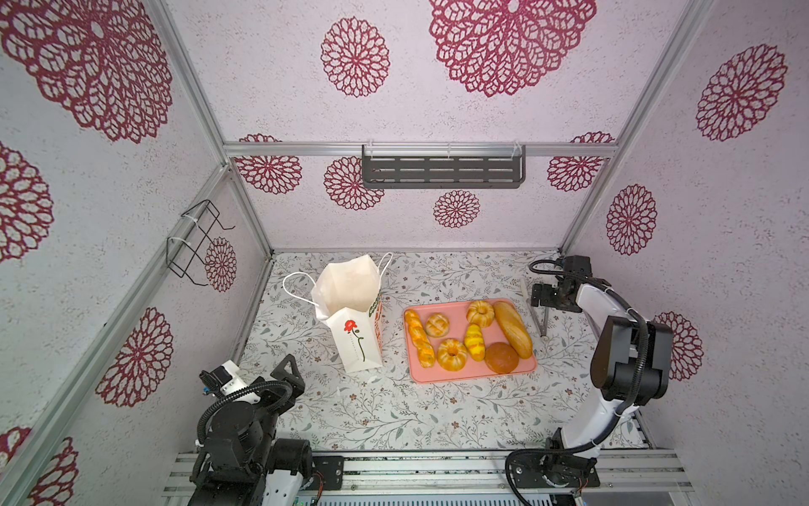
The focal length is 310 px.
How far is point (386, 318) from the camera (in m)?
1.05
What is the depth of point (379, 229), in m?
1.21
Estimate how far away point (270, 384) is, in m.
0.55
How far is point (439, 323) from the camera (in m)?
0.98
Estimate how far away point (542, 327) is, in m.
1.01
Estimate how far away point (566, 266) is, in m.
0.81
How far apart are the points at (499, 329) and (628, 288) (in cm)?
40.2
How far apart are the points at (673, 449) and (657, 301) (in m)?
0.37
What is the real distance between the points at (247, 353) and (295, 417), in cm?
26.8
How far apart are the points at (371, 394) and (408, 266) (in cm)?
50.0
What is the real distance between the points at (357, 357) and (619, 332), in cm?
63.1
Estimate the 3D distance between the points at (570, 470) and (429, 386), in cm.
37.7
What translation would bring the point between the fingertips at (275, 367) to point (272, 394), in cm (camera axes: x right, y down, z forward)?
3.6, 2.0, -10.2
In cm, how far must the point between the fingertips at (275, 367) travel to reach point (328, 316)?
15.8
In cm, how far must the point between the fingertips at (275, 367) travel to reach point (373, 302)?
25.4
